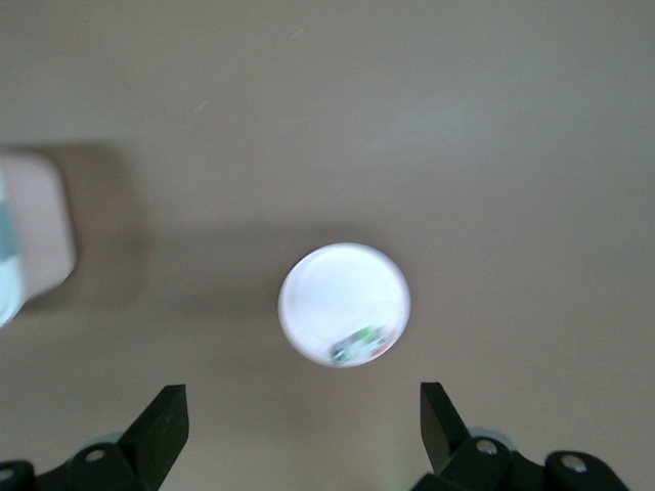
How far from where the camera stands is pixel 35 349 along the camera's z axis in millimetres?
644

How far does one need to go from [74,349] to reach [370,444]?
19.96 inches

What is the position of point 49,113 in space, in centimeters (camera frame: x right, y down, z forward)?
(-40.6, -19.5, 56.8)

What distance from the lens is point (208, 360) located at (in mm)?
628

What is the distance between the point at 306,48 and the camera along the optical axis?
52.9cm

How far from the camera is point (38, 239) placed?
0.513 metres

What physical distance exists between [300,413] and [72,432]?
1.304 feet

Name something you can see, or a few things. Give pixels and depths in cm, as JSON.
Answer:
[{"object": "pink plate", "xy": [345, 301], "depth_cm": 59.0}]

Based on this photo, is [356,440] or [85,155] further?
[356,440]

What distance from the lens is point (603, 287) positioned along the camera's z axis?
56.3 cm

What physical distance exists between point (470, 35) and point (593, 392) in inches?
21.58

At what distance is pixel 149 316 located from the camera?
62.0 cm

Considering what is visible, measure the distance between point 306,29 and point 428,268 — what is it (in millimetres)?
370

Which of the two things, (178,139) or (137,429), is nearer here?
(137,429)

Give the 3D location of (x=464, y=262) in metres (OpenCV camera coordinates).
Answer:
(0.193, 0.022, 0.571)

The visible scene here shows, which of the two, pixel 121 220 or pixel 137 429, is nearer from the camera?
pixel 137 429

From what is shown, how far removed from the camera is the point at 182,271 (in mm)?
602

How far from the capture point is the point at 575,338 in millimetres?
580
